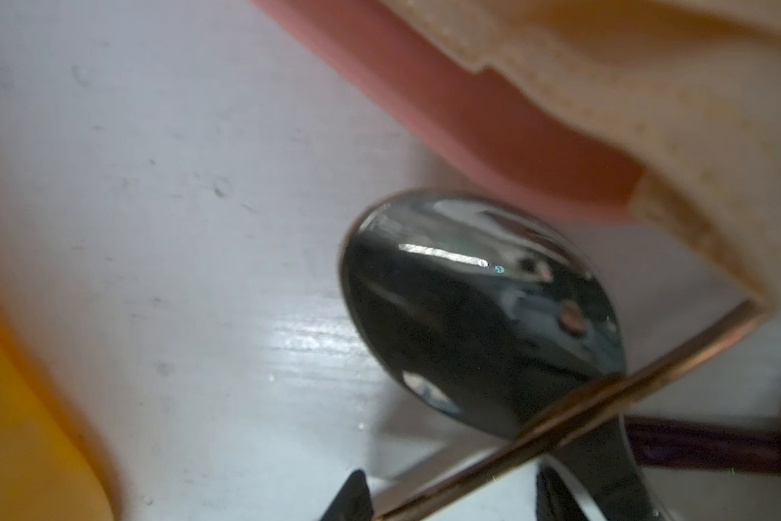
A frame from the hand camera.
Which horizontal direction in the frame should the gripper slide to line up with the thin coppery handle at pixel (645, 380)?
right
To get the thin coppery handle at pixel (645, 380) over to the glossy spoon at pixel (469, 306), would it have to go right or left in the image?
left
